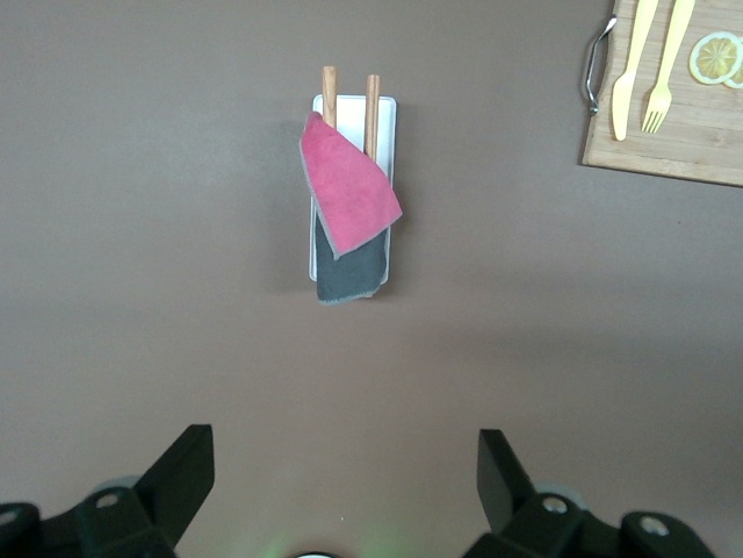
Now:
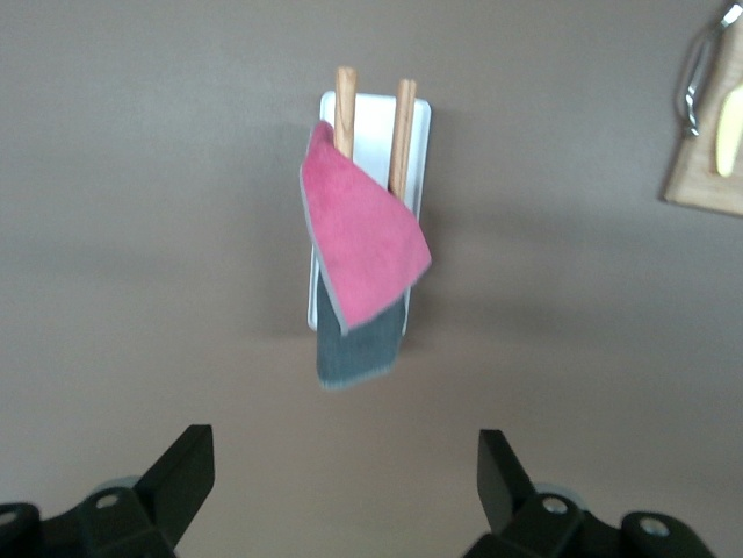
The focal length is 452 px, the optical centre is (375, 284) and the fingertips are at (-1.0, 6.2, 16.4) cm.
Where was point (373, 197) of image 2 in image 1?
[352, 156]
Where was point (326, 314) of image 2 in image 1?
[322, 245]
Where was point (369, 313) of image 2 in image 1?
[354, 243]
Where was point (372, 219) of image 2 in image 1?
[352, 172]
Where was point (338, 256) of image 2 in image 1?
[329, 198]
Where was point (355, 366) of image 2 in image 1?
[346, 288]
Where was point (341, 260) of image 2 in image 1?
[331, 202]
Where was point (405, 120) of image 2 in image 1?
[373, 102]
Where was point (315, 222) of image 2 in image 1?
[311, 175]
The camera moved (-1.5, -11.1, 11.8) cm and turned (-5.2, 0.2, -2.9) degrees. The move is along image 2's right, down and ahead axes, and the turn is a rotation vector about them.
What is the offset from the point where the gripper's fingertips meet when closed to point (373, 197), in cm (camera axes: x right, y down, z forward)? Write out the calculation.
In image 1: (352, 156)
Lens distortion: small
With the camera's turn undone = (352, 156) rotated by (5.2, -0.2, 2.9) degrees = (357, 109)
Disparity in y = 109 - 197 = -88 px
Pixels from centre = 109 - 284 = -175 px
Depth = (focal length * move down - pixels from centre * move ahead) / disparity = (452 * (-11.1) - (-175) * 11.8) / (-88) = (-5017.2 - (-2065)) / (-88) = -2952.2 / (-88) = 33.5 cm
Right of the camera = (x - centre x) * depth / focal length = (373 - 375) * 33.5 / 452 = -0.1 cm
Down from the camera = (y - centre y) * depth / focal length = (197 - 284) * 33.5 / 452 = -6.4 cm
From the fingertips = (right, down, depth) - fingertips = (-0.1, -6.4, 33.5) - (-1.0, 6.2, 16.4) = (0.9, -12.6, 17.1) cm
If I closed now, would that point be between the fingertips? no
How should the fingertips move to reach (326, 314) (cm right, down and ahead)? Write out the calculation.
In image 1: (322, 245)
Lens distortion: small
With the camera's turn undone = (322, 245) rotated by (5.2, -0.2, 2.9) degrees = (323, 201)
Disparity in y = 201 - 314 = -113 px
Pixels from centre = 201 - 284 = -83 px
Depth = (focal length * move down - pixels from centre * move ahead) / disparity = (452 * (-11.1) - (-83) * 11.8) / (-113) = (-5017.2 - (-979.4)) / (-113) = -4037.8 / (-113) = 35.7 cm
Right of the camera = (x - centre x) * depth / focal length = (326 - 375) * 35.7 / 452 = -3.9 cm
Down from the camera = (y - centre y) * depth / focal length = (314 - 284) * 35.7 / 452 = 2.4 cm
From the fingertips = (right, down, depth) - fingertips = (-3.9, 2.4, 35.7) - (-1.0, 6.2, 16.4) = (-2.9, -3.8, 19.3) cm
If I closed now, would that point be between the fingertips? no
